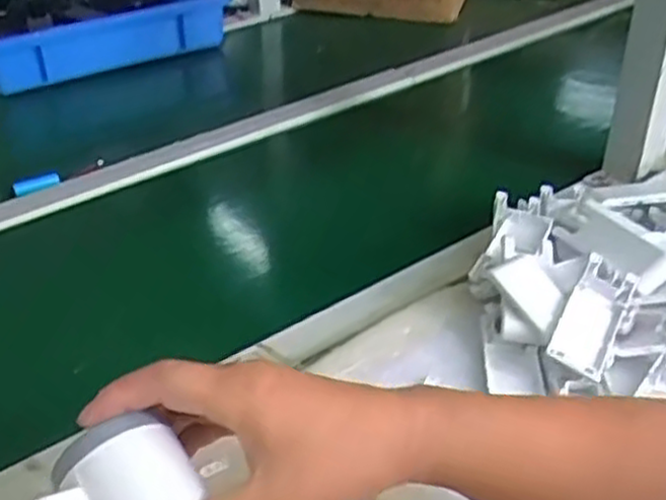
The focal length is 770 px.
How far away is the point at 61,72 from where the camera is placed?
39.68 inches

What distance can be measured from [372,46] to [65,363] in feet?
2.306

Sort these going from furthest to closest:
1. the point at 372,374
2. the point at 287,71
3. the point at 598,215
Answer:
the point at 287,71
the point at 598,215
the point at 372,374

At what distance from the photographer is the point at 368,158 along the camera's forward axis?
1.125m

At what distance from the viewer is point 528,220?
2.231 ft

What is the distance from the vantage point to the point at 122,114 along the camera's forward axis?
1.093 metres

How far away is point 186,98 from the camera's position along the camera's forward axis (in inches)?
44.86

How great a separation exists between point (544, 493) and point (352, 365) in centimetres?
24.1

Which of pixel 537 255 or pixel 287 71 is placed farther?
pixel 287 71

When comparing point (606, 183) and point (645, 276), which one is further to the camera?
point (606, 183)

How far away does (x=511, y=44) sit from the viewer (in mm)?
1159

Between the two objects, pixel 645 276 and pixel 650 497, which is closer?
pixel 650 497

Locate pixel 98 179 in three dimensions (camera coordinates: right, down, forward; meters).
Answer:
(-0.256, -0.078, 0.823)

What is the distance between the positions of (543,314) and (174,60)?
73.4 cm

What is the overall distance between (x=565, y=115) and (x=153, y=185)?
1024 millimetres

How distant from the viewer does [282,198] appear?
127.6 centimetres

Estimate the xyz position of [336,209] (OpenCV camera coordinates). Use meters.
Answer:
(0.004, -0.066, 1.249)

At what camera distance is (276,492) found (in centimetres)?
32.9

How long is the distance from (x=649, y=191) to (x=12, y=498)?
58.5 cm

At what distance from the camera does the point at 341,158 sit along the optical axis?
1.144m

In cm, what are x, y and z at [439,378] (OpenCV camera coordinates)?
(7.6, 9.3, 56.7)

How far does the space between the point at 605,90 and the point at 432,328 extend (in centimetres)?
115.2

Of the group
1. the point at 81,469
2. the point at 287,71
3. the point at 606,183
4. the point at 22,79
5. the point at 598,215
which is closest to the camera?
the point at 81,469
